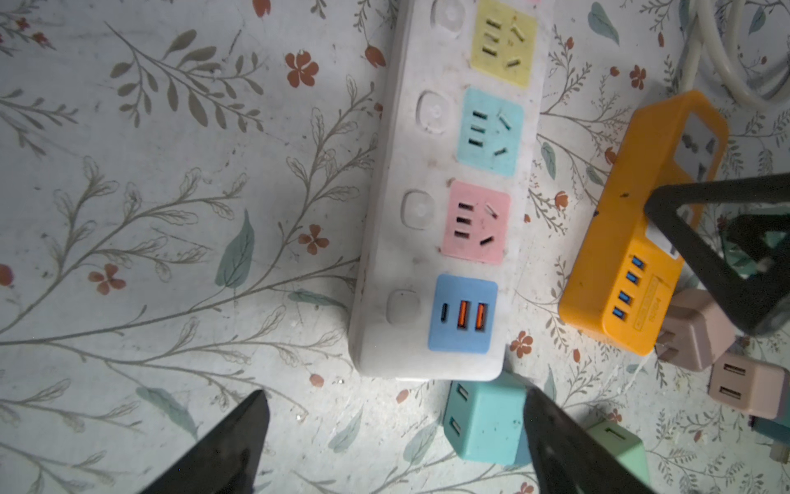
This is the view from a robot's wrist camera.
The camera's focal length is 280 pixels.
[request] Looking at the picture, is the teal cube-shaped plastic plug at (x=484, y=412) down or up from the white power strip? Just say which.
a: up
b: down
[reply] b
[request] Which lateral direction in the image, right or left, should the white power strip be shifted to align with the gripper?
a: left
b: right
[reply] a
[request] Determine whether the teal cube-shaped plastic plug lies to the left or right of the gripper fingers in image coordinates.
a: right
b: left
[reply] a
